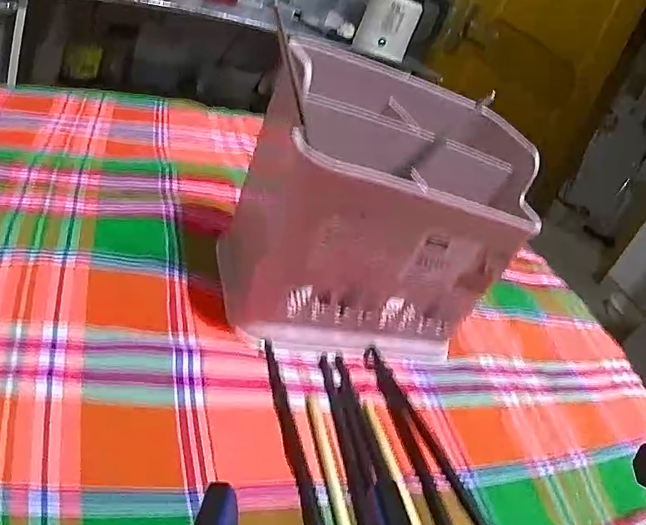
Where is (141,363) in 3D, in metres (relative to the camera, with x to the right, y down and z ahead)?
(-0.084, 0.045, 0.222)

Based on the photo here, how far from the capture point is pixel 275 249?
0.790 ft

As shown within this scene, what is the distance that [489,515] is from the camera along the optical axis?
22.8 cm

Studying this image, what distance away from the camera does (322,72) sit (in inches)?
10.79

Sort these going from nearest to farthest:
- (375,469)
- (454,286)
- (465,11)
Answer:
(375,469), (454,286), (465,11)

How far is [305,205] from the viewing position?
0.737 ft

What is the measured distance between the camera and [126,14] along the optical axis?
1271 millimetres

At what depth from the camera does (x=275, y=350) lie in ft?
0.876

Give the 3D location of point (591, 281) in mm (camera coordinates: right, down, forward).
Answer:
(1621, 49, 2808)

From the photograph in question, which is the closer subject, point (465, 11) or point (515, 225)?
point (515, 225)

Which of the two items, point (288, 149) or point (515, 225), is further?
point (515, 225)

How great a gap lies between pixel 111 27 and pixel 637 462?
1.522 m

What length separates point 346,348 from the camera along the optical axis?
0.939 ft

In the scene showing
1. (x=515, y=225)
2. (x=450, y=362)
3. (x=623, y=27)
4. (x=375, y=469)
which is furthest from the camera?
(x=623, y=27)

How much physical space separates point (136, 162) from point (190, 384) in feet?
0.727

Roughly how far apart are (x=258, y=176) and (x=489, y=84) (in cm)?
155.2

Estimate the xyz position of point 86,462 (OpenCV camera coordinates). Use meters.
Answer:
(-0.092, 0.074, 0.173)

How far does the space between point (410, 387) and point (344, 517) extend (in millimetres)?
104

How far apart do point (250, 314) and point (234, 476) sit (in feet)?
0.298

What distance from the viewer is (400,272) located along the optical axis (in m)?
0.262

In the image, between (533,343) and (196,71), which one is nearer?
(533,343)

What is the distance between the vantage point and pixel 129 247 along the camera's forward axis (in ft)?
0.915

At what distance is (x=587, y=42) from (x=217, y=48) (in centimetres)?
130.8
